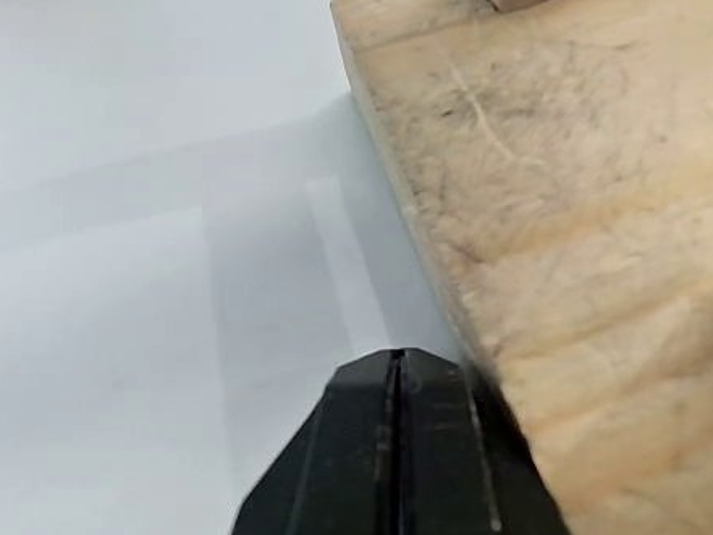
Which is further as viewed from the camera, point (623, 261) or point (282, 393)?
point (282, 393)

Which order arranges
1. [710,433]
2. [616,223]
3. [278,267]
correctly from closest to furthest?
[710,433] < [616,223] < [278,267]

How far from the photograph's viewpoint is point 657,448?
0.06m

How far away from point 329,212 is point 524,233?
2.34 inches

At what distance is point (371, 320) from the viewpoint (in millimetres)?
106

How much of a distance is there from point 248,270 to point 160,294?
0.073ft

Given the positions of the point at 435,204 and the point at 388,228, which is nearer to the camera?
the point at 435,204

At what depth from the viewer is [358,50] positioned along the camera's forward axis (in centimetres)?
12.7

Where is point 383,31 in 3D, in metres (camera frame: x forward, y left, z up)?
(0.130, -0.007, 0.058)

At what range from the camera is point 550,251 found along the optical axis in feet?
0.26

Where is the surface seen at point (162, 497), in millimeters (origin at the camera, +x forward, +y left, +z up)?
(92, 37, -44)

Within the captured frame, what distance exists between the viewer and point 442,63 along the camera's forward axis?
11.5 centimetres

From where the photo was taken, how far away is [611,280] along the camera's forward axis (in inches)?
2.91

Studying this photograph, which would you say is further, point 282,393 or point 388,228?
point 388,228

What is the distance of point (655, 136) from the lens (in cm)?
8.8

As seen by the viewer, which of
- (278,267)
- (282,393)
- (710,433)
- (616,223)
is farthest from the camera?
(278,267)

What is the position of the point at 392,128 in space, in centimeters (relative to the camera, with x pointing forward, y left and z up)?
(10.6, -0.8, 2.8)

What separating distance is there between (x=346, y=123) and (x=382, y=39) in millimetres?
28

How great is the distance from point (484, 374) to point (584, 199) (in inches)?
1.38

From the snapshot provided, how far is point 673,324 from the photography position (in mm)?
68

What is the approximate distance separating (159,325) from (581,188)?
0.314ft

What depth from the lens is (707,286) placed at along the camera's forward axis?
2.75 inches
